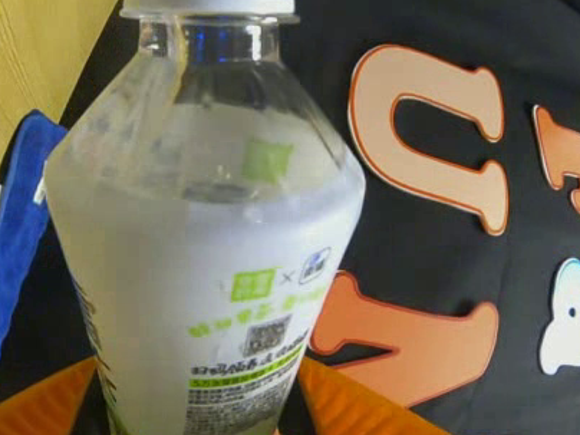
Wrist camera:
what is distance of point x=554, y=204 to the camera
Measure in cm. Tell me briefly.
Somewhere near 72.6 centimeters.

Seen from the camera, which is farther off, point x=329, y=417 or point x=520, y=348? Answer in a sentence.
Point x=520, y=348 is farther.

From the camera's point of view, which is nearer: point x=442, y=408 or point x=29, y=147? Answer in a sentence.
Point x=29, y=147 is closest.

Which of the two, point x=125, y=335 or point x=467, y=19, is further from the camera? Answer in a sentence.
It's point x=467, y=19.

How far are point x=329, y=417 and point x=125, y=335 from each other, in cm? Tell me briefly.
roughly 5.9 centimeters

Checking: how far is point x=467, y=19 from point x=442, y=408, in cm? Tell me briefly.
Roughly 67.6 centimeters.

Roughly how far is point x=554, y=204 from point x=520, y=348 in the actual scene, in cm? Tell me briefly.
Looks like 28.1 centimeters.

